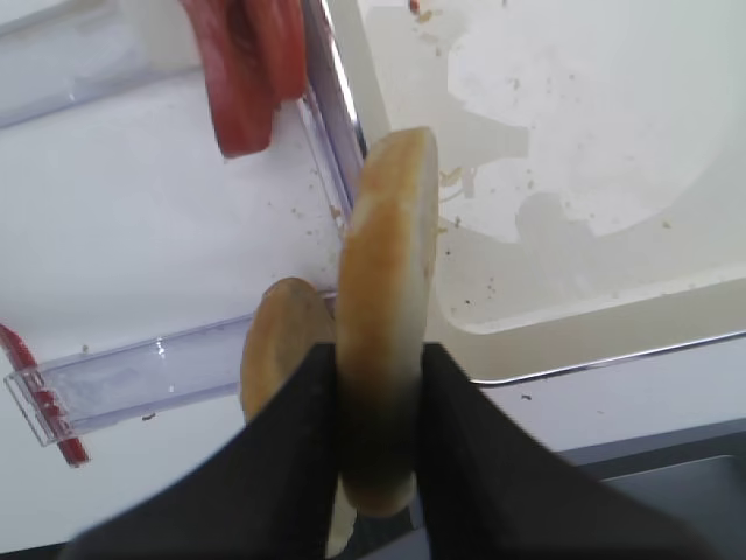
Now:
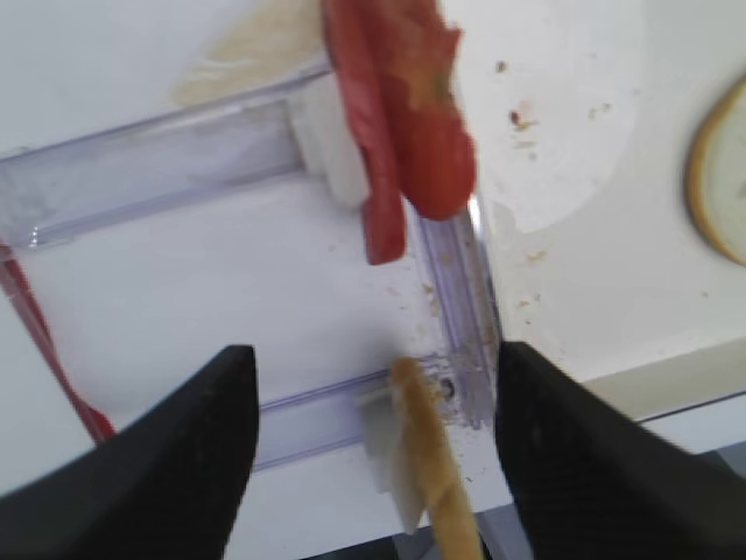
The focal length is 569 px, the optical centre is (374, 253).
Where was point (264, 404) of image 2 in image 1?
[173, 333]
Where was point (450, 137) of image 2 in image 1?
out of view
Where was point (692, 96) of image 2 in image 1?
out of view
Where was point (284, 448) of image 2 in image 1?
[199, 385]
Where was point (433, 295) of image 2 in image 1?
[341, 219]
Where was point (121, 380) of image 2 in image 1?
[33, 296]
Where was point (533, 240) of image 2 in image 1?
[448, 157]
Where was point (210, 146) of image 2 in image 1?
[93, 44]
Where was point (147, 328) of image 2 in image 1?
[52, 241]
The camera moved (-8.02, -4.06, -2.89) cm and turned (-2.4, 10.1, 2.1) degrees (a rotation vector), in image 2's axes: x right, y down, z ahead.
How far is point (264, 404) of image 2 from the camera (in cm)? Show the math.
Match in image 1: (173, 333)
Lens distortion: small
Corrected for the turn = (173, 333) rotated by (2.4, -10.1, -2.1) degrees = (56, 324)
Parallax in x = 56 − 264 = -208 px
Pixels from centre = 56 − 374 = -318 px
Depth = (focal length × move right − pixels from centre × move ahead) ÷ parallax = (569 × (-8.02) − (-318) × (-2.89)) ÷ (-208) = (-4563.38 − 919.02) ÷ (-208) = -5482.4 ÷ (-208) = 26.4 cm
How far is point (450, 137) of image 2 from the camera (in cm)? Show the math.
Match in image 1: out of view, so can't triangulate
Depth ≈ 17.2 cm
